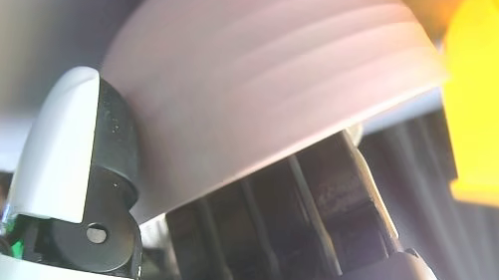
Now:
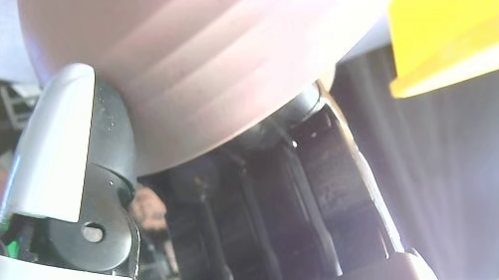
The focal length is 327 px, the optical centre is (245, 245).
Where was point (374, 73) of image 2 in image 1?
[412, 138]
